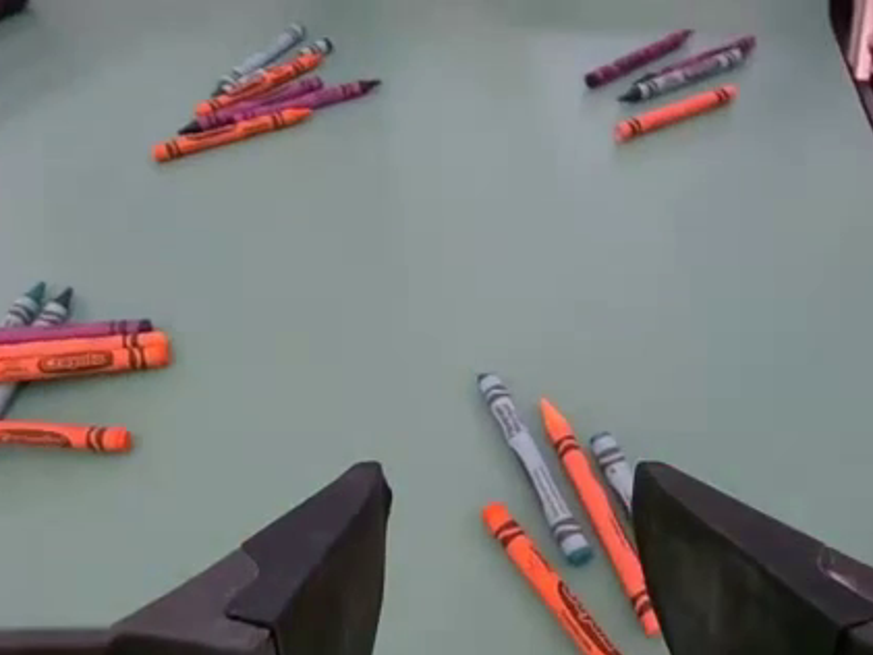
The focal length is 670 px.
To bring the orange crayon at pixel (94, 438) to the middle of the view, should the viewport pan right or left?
Left
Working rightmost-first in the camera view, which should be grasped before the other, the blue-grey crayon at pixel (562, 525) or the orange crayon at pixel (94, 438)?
The blue-grey crayon
